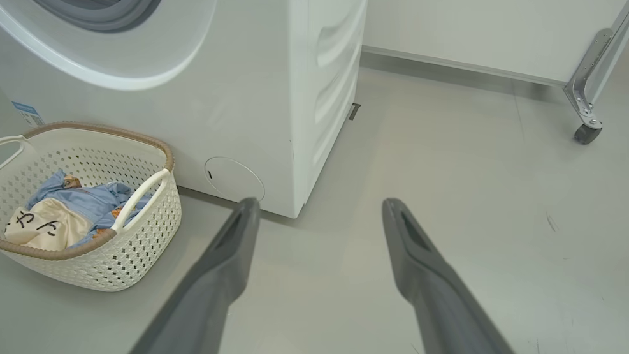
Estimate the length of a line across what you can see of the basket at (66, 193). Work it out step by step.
Physical size ≈ 25.4 cm
Edge pixels: (40, 272), (89, 125)
Size in pixels = √((89 − 40)² + (272 − 125)²) = 155 px
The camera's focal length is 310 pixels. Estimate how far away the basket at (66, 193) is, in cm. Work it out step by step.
Depth = focal length × physical size ÷ size in pixels = 310 × 25.4 ÷ 155 = 50.8 cm
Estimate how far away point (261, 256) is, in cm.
53.5
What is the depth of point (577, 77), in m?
0.828
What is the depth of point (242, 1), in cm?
32.2
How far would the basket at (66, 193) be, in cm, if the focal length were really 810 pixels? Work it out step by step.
Depth = focal length × physical size ÷ size in pixels = 810 × 25.4 ÷ 155 = 132.7 cm
